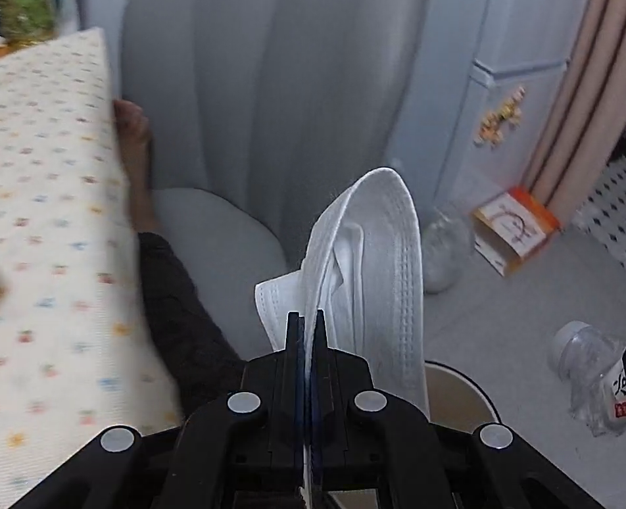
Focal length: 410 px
1. Does the camera see the spot at (390, 253) at a greater distance than the spot at (477, 47)? Write 1 for yes and 0 for no.
0
2. Does the camera see the spot at (43, 235) at a greater distance than the spot at (251, 122)? Write 1 for yes and 0 for no.
0
3. Does the camera see the spot at (219, 70) at a greater distance than the spot at (90, 16)? Write 1 for yes and 0 for no.
0
